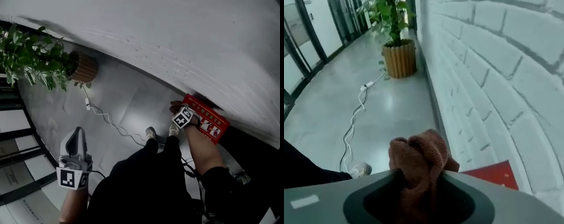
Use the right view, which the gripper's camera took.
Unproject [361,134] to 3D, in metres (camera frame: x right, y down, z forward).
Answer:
(-0.506, 0.175, 0.767)

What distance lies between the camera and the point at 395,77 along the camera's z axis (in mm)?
1224

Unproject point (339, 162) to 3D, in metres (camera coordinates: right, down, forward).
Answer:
(-0.647, 0.376, 0.614)

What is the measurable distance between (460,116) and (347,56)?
3024 millimetres

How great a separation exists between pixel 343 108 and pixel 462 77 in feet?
3.897

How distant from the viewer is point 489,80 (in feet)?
0.656

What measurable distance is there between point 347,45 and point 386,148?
13.465 ft

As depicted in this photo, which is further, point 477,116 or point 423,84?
point 423,84

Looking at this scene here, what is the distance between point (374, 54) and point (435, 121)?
191.6 cm

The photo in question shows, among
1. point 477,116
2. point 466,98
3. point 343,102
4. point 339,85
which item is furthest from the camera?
point 339,85

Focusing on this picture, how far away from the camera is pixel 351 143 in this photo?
714 millimetres

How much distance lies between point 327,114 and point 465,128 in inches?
54.28

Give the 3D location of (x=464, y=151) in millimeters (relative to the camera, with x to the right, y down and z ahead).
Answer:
(154, 148, 365)

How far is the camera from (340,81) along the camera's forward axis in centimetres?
135.0

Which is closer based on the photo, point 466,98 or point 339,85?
point 466,98

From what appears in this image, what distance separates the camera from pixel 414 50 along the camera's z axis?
113.3 centimetres

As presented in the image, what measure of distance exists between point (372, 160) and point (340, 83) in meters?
1.365

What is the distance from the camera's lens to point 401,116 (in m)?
0.861

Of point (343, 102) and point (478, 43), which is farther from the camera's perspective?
point (343, 102)

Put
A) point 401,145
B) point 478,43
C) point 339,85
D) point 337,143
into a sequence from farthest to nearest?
point 339,85, point 337,143, point 478,43, point 401,145

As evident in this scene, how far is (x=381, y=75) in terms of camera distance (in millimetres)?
1301

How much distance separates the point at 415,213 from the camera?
7.8cm

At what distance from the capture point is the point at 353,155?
0.656m
